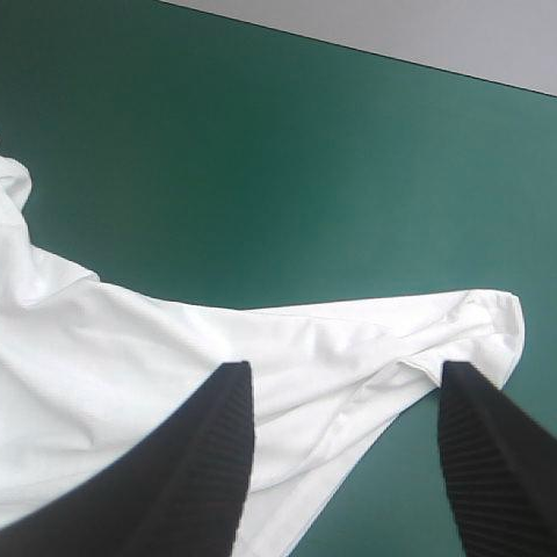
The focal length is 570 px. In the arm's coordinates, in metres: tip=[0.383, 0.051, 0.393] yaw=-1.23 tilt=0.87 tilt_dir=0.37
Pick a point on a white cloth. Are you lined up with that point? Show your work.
White cloth: at (79, 362)
Where the gripper would land if lowered straight down: (347, 518)
Error right in the picture ≈ -0.211 m
Error up in the picture ≈ 0.109 m
Picture right, in the arm's axes = (cos(yaw), sin(yaw)) = (cos(-1.23), sin(-1.23)) = (0.334, -0.942)
Picture up, in the arm's axes = (-sin(yaw), cos(yaw)) = (0.942, 0.334)
Move = error right · picture right + error up · picture up = -0.211 · (0.334, -0.942) + 0.109 · (0.942, 0.334) = (0.032, 0.235) m
Goal = tip + move = (0.383, 0.051) + (0.032, 0.235) = (0.415, 0.286) m
Length of the move = √(0.032² + 0.235²) = 0.237 m
Lined up (within 0.02 m)? 0.237 ≥ 0.02, so no
